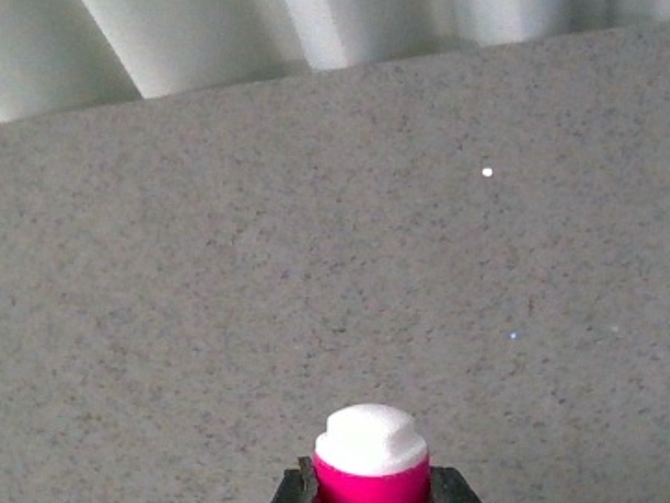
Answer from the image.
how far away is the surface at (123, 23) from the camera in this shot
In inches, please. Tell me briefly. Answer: Along the camera's viewing axis, the surface at (123, 23) is 20.0in out.
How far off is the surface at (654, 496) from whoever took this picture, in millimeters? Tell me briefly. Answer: The surface at (654, 496) is at a depth of 289mm.
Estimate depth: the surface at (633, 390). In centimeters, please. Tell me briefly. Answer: In camera coordinates, the surface at (633, 390) has a depth of 31.9cm.
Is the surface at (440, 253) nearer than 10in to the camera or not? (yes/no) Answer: no
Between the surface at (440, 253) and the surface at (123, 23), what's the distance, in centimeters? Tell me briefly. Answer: As the crow flies, the surface at (440, 253) to the surface at (123, 23) is 27.5cm.
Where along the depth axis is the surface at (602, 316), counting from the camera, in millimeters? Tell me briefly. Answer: The surface at (602, 316) appears at a camera distance of 347mm.
